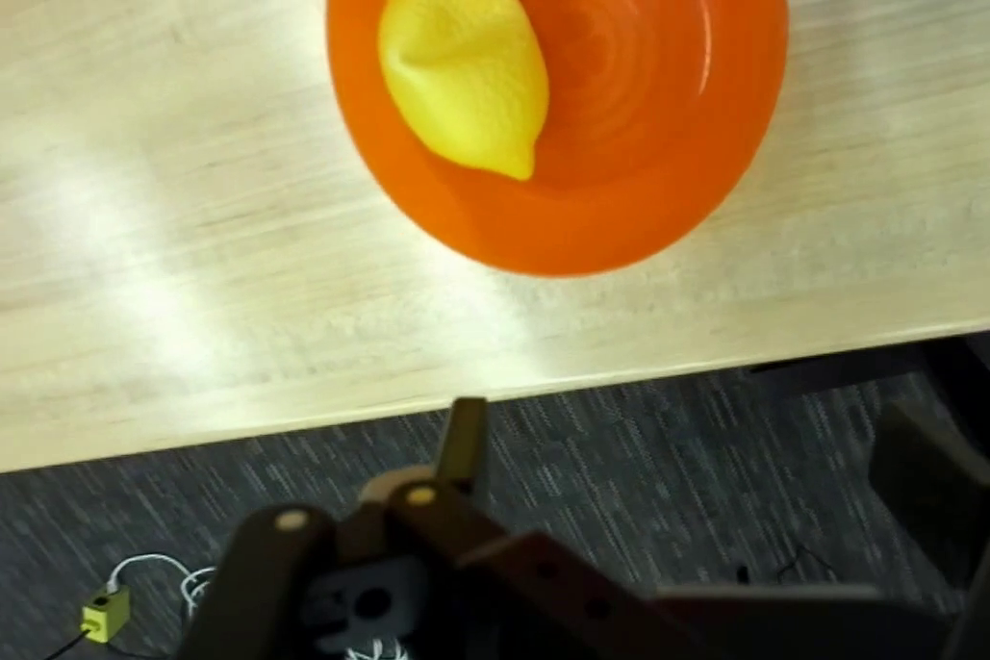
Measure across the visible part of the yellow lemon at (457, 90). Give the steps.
Real span ≈ 4.4 cm
Endpoints: (388, 90), (548, 90)
Apparent span = 548 − 388 = 160 px
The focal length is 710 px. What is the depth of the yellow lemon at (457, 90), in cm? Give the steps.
Distance = focal length × real span ÷ apparent span = 710 × 4.4 ÷ 160 = 19.5 cm
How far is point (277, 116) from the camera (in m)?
0.254
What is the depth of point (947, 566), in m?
0.130
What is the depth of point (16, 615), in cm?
204.6
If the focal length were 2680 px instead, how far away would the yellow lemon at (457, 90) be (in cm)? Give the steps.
Distance = focal length × real span ÷ apparent span = 2680 × 4.4 ÷ 160 = 73.7 cm
